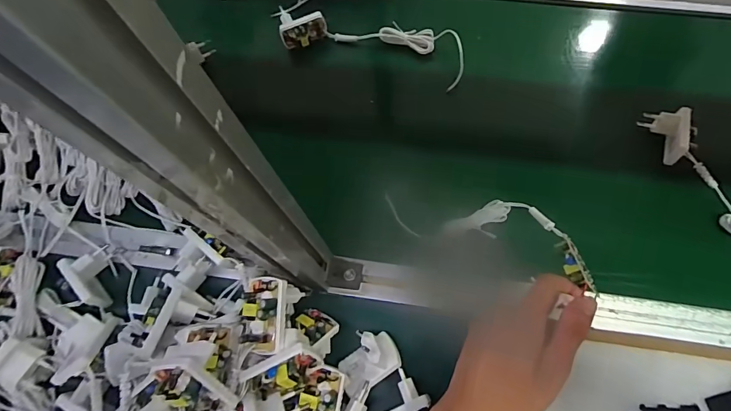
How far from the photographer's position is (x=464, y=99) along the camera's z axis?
0.707 meters

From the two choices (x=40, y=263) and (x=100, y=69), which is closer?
(x=100, y=69)

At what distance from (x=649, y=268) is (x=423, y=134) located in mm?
457

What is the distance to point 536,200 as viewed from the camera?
2.498ft

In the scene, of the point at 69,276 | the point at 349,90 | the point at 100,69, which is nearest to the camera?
the point at 100,69

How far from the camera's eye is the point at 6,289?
0.467 meters

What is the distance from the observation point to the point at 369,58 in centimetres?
62.2

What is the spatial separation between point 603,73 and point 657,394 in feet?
1.790

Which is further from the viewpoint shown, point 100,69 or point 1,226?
point 1,226

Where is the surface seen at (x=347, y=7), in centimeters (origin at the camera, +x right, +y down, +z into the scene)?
(-2.4, -29.4, 60.4)

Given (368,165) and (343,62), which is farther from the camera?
(368,165)

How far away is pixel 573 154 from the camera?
28.95 inches

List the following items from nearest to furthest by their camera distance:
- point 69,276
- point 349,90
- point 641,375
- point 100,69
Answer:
point 100,69 < point 641,375 < point 69,276 < point 349,90

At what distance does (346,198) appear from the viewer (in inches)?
26.20

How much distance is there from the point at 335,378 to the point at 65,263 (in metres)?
0.314

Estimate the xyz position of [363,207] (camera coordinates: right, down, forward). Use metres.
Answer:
(-0.001, 0.002, 0.686)

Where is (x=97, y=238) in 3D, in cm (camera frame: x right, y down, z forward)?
(-30.7, 3.7, 49.9)

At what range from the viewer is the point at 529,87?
0.717m

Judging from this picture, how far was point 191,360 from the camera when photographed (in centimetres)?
30.6

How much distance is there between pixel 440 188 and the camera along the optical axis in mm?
740

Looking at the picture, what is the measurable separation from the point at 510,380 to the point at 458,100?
1.707 feet

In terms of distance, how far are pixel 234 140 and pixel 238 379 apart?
8.79 inches

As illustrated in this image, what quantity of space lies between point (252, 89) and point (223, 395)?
14.77 inches
